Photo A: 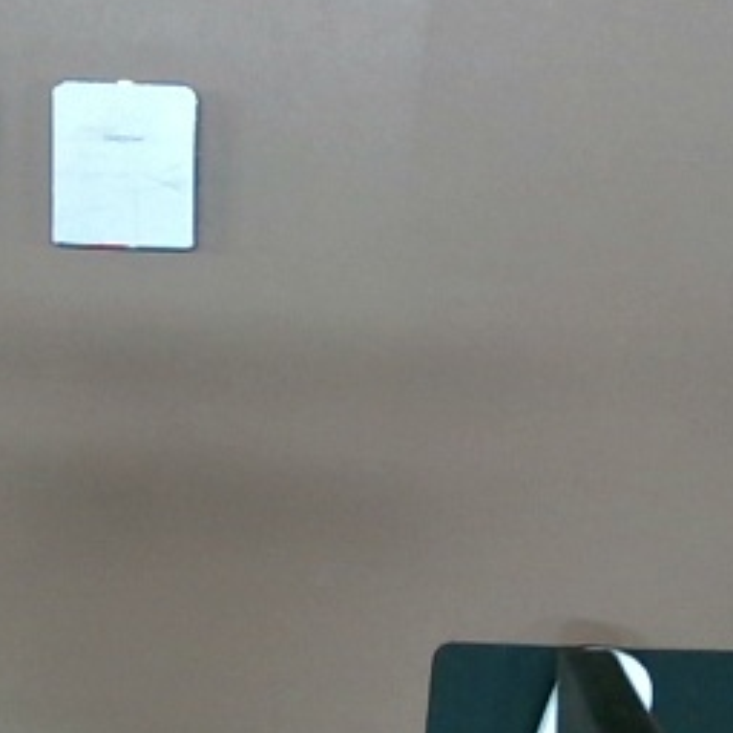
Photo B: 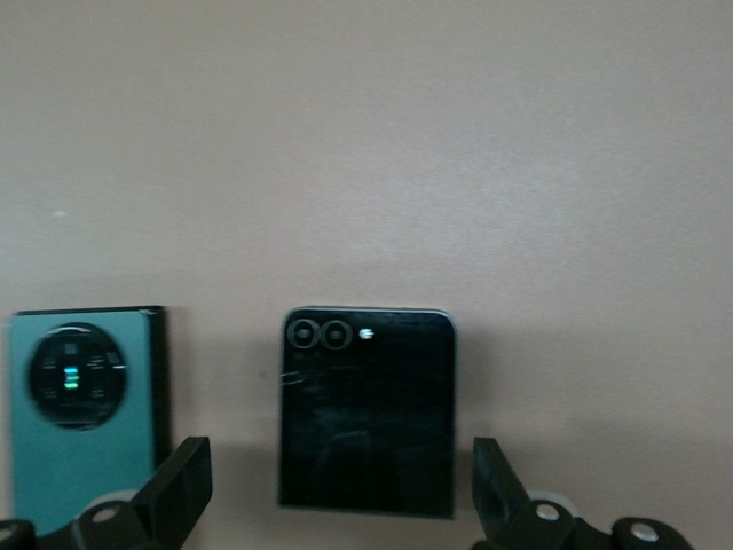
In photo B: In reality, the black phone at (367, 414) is 69 millimeters wide.
